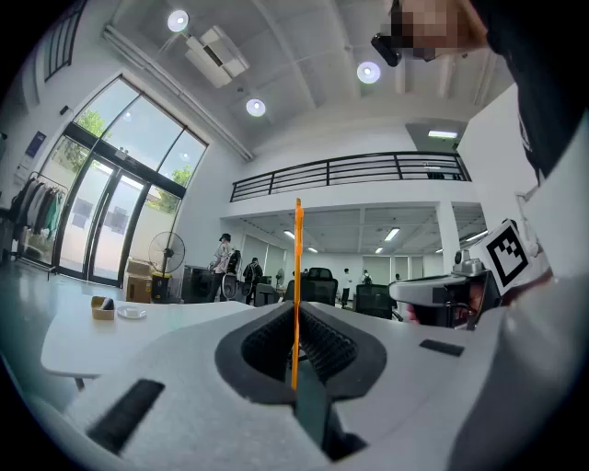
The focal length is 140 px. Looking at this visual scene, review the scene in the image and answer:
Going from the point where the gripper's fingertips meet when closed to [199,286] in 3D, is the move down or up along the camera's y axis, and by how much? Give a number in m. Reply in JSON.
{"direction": "down", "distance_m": 1.157}

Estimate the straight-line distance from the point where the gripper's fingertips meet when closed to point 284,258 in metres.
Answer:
7.588

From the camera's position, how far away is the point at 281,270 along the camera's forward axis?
6.626m

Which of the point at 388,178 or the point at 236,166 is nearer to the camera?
the point at 388,178

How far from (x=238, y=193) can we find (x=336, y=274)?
5.845 m

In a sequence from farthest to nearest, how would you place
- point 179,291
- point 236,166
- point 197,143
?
point 236,166 → point 197,143 → point 179,291

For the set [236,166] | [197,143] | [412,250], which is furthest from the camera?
[412,250]

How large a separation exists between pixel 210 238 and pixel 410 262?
28.410ft

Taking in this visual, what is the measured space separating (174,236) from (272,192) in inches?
106.73

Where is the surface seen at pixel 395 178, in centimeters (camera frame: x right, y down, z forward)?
(215.9, -121.3, 251.1)

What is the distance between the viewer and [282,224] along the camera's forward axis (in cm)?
491.9

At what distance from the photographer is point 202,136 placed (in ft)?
11.354

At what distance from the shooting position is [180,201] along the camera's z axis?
3168 millimetres

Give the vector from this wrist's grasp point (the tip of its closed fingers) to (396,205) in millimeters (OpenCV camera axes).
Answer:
(1891, -588, 2152)

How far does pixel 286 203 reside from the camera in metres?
3.194

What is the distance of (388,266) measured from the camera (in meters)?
6.032

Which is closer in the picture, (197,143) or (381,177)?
(381,177)

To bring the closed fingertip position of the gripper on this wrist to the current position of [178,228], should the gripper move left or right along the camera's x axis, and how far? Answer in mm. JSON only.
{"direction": "left", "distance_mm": 3022}

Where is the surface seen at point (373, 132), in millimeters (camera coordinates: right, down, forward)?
(2115, -2784, 2988)

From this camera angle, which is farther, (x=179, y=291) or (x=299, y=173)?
(x=299, y=173)

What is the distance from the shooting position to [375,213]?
3.280 metres

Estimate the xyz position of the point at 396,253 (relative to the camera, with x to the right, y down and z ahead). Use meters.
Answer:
(5.065, 0.989, 6.069)

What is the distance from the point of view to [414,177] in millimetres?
2343

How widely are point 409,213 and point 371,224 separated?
3.655 feet

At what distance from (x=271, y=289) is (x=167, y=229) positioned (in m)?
3.181

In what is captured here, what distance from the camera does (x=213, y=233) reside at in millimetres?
3948

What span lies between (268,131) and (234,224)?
3.874 m
